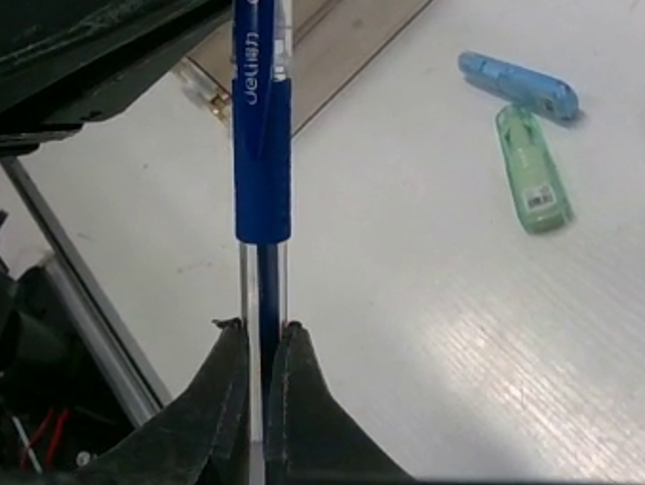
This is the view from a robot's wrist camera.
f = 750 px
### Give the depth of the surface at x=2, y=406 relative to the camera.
I'd say 47.4 cm.

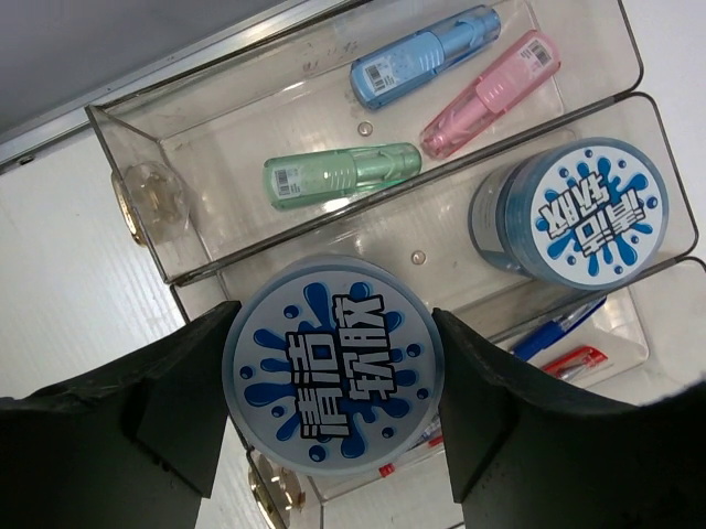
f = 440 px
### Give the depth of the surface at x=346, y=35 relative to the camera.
I'd say 23.4 cm.

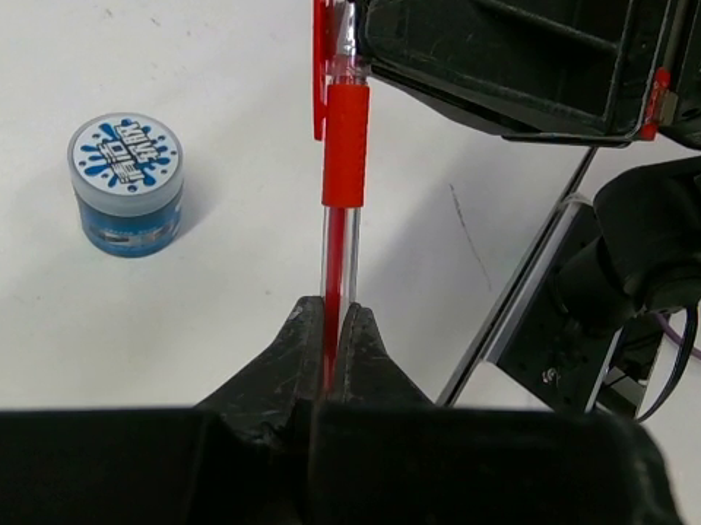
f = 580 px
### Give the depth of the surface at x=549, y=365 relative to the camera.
I'd say 42.0 cm.

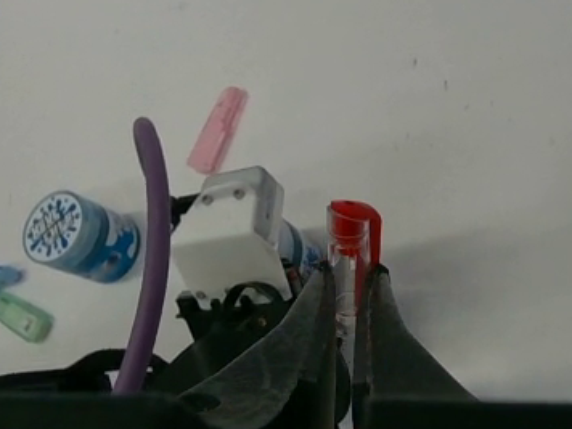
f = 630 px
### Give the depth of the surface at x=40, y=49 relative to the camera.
I'd say 75.1 cm.

